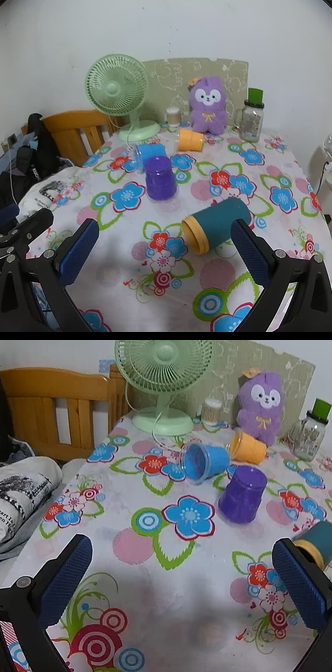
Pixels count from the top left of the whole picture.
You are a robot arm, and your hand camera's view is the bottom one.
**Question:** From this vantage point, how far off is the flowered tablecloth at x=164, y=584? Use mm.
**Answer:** Close to 242mm.

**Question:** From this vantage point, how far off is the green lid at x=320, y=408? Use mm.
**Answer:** Close to 501mm.

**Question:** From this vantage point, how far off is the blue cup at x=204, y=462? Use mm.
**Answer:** Close to 401mm.

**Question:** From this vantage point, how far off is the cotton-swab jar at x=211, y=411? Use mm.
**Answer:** Close to 636mm.

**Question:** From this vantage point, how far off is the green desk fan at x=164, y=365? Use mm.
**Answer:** Close to 417mm.

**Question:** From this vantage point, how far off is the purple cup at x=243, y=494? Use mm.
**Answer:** Close to 311mm.

